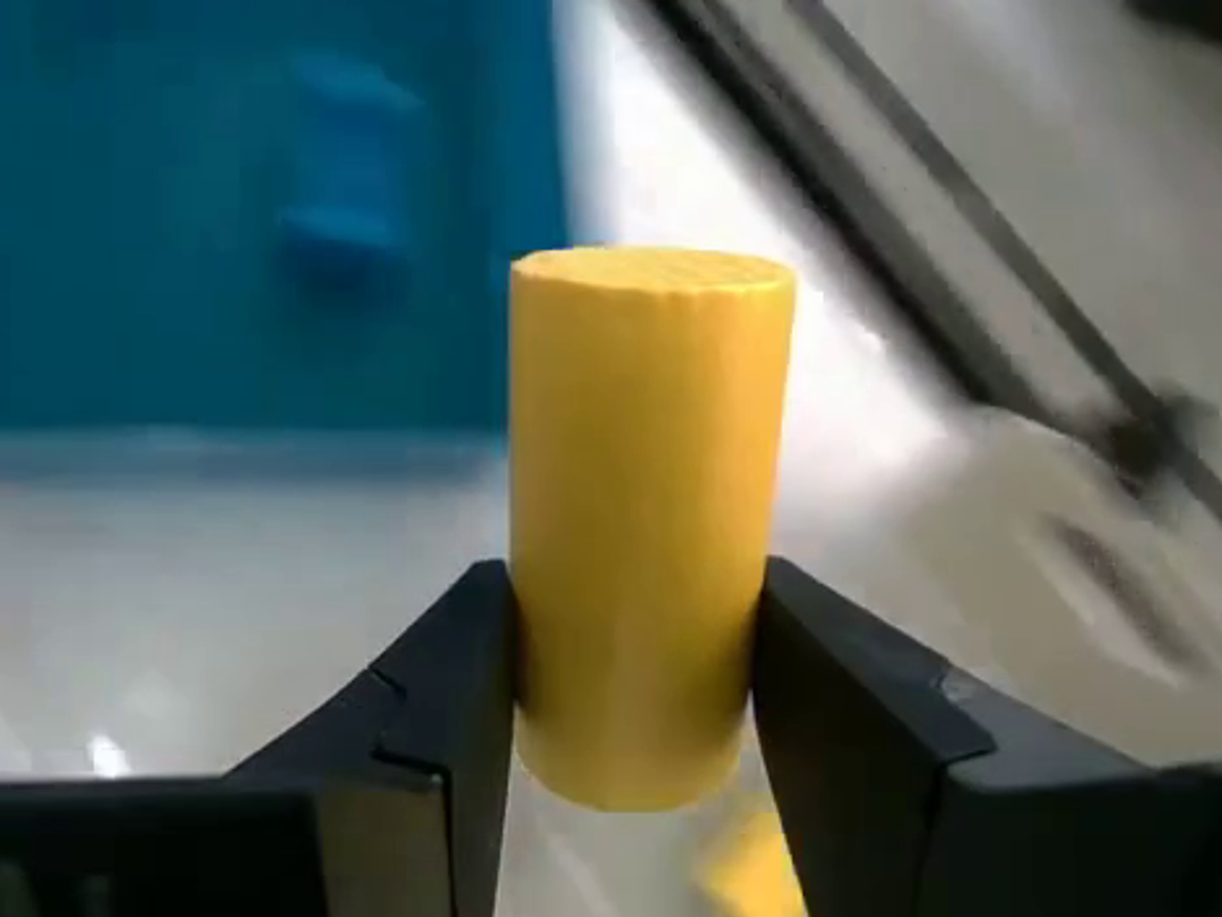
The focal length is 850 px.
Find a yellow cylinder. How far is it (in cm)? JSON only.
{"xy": [652, 326], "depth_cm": 8.0}
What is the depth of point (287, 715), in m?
0.238
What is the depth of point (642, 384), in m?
0.082
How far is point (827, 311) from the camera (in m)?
0.328
